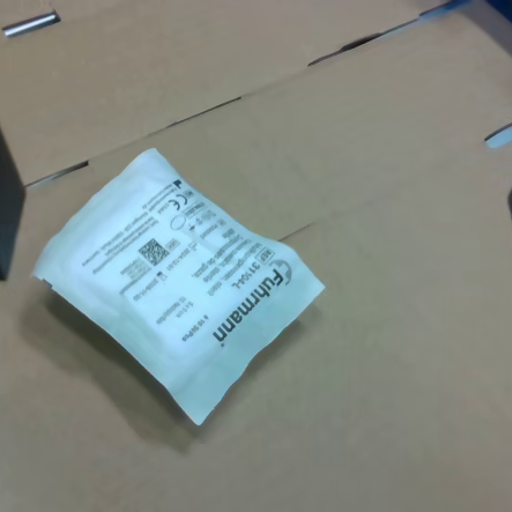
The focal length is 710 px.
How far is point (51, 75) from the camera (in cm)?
32.1
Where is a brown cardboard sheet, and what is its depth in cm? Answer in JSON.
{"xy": [425, 416], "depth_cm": 26.8}
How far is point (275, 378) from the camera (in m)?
0.265
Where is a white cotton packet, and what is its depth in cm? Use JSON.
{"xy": [194, 291], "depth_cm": 24.3}
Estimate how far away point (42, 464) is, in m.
0.235
